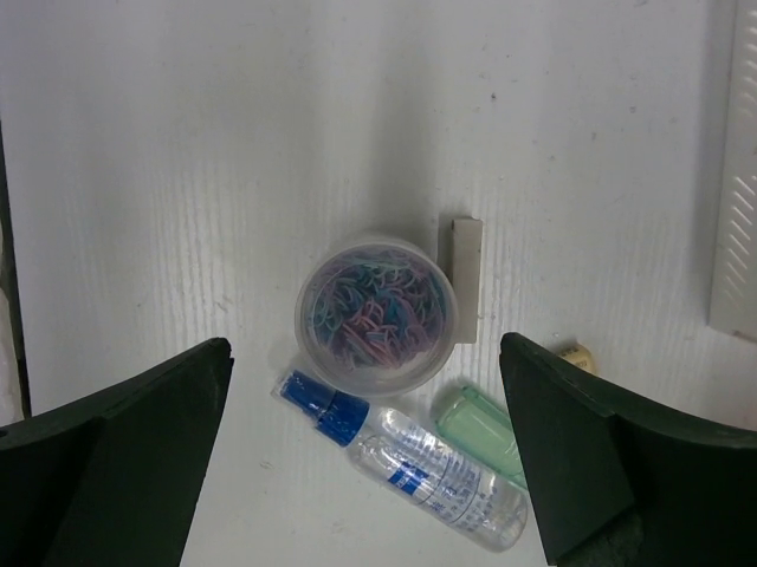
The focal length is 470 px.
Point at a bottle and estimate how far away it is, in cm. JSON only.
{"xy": [385, 443], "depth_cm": 20.9}
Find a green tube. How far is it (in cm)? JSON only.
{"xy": [471, 422], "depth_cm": 22.0}
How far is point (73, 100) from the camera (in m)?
0.20
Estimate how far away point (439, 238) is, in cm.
21.6
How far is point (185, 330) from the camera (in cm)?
22.3
